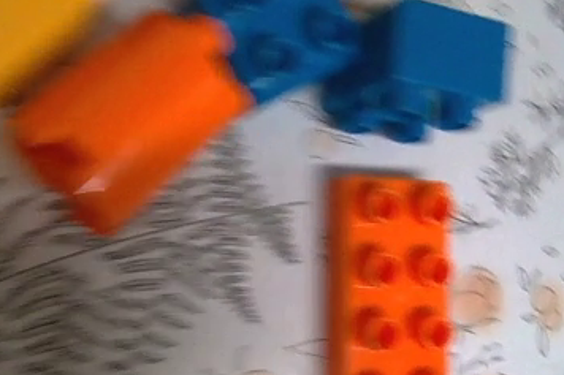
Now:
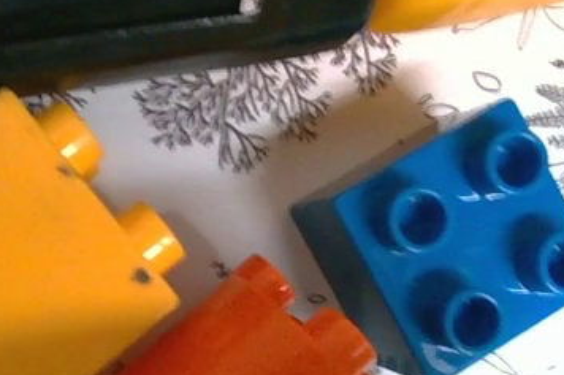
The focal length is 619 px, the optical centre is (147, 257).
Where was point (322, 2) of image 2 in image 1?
out of view
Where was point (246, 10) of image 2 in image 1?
out of view
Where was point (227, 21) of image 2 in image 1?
out of view
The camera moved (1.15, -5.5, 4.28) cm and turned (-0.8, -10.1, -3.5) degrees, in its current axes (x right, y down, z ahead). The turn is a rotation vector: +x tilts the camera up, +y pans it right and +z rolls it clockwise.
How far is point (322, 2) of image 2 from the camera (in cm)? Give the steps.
In image 1: out of view, so can't triangulate
Depth ~ 7.0 cm
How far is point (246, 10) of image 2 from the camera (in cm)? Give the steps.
In image 1: out of view, so can't triangulate
Depth ~ 7.1 cm
